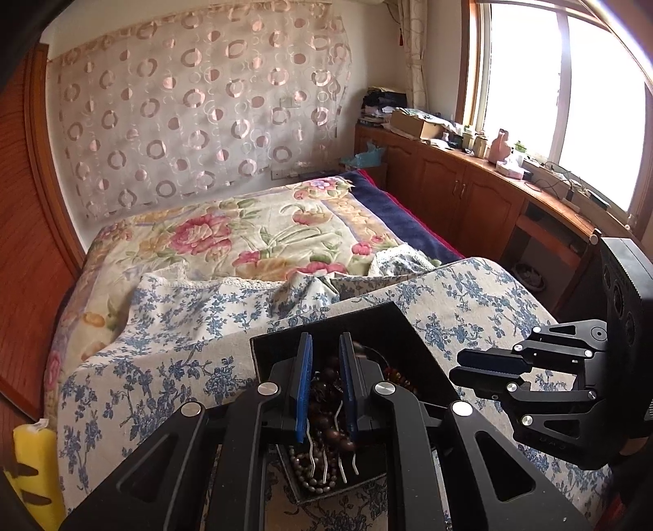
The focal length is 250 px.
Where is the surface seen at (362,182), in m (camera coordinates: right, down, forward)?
(0.193, -0.511, 1.264)

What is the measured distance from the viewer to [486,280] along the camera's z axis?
1.081ft

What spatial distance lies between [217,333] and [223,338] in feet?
0.913

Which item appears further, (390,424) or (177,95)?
(177,95)

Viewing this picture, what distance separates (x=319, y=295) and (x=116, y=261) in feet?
2.713

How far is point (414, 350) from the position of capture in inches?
7.63

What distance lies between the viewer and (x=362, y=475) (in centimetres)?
15.0

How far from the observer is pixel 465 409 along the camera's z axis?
6.2 centimetres

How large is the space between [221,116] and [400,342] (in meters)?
1.865

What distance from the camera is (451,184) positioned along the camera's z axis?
4.199 feet

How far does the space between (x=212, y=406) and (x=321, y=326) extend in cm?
12.6

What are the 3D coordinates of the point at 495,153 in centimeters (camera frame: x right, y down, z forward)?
(100.3, -73.8, 109.8)

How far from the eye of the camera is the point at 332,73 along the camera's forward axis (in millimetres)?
1466

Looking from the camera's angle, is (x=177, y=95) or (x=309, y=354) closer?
(x=309, y=354)

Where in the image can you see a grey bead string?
(310, 474)

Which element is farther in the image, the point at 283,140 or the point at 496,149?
the point at 283,140

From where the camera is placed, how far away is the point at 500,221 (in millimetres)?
1063

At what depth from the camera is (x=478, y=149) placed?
1.245 meters
